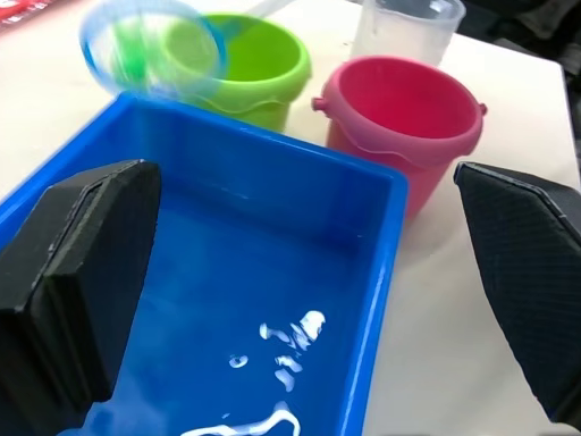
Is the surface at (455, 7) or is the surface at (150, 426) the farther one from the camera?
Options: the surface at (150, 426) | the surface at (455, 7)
the surface at (455, 7)
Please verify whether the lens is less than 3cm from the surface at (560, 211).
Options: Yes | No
No
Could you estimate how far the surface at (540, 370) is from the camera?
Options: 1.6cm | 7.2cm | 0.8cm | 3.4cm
7.2cm
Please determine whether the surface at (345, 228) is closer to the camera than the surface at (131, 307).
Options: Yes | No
No
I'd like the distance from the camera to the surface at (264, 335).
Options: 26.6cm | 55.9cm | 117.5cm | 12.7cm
26.6cm
